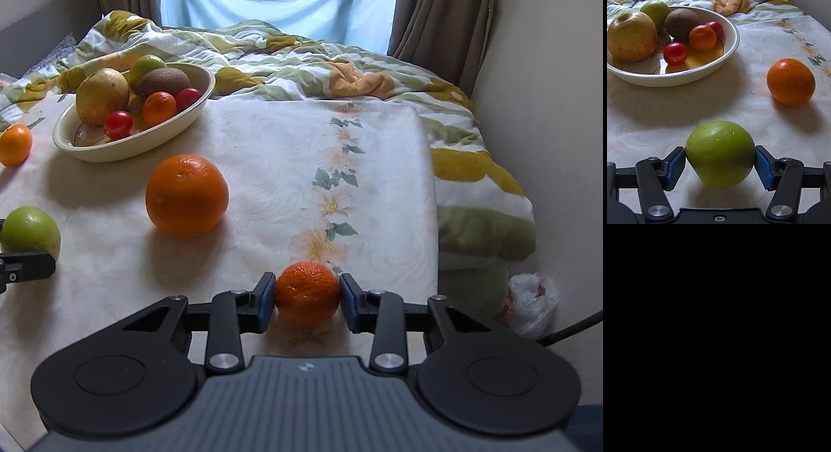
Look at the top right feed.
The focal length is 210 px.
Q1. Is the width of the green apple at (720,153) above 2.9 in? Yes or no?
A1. No.

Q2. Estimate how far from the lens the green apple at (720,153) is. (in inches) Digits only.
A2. 4.9

